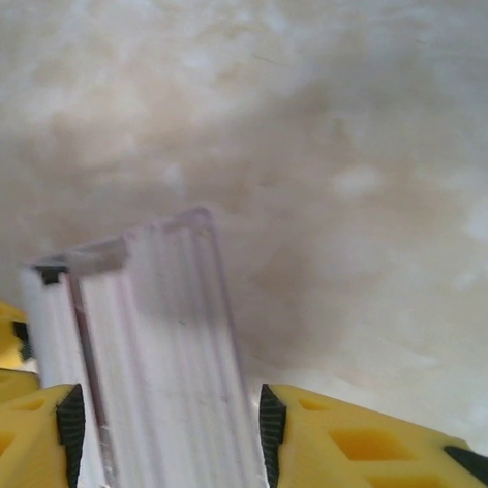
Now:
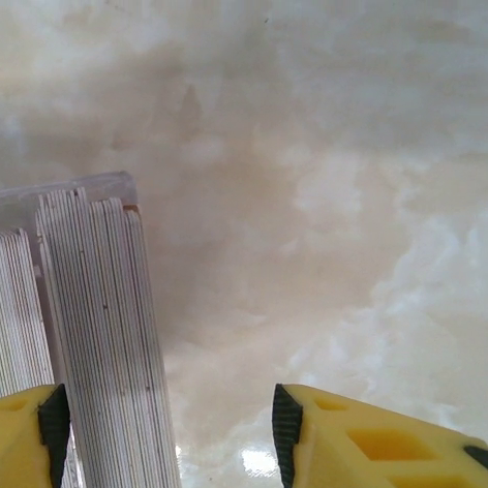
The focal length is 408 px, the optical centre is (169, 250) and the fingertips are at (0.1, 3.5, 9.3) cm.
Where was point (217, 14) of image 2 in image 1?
[363, 48]
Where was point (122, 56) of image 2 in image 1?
[269, 101]
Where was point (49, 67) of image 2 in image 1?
[203, 120]
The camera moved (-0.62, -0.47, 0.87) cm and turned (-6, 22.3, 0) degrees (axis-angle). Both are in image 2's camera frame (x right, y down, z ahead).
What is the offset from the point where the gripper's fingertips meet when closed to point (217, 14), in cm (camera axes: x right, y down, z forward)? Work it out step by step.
Same point in image 1: (363, 48)
Lens distortion: small, but the shift is too small to rely on once the turn is undone
Depth by eye ≈ 16.1 cm
Right of the camera = (x - centre x) · depth / focal length = (217 - 169) · 16.1 / 408 = 1.9 cm
Down from the camera = (y - centre y) · depth / focal length = (14 - 250) · 16.1 / 408 = -9.3 cm
Offset = (right, down, depth) - fingertips = (1.9, -9.3, 16.1) - (0.1, 3.5, 9.3) = (1.8, -12.8, 6.8) cm
Would the fingertips close on that exact spot? no
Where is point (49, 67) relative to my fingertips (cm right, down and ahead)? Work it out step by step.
Same point in image 1: (203, 120)
Lens distortion: small, but the shift is too small to rely on once the turn is undone
Depth by eye ≈ 16.7 cm
Right of the camera = (x - centre x) · depth / focal length = (49 - 169) · 16.7 / 408 = -4.9 cm
Down from the camera = (y - centre y) · depth / focal length = (67 - 250) · 16.7 / 408 = -7.5 cm
Offset = (right, down, depth) - fingertips = (-4.9, -7.5, 16.7) - (0.1, 3.5, 9.3) = (-5.0, -11.0, 7.4) cm
Would the fingertips close on that exact spot? no
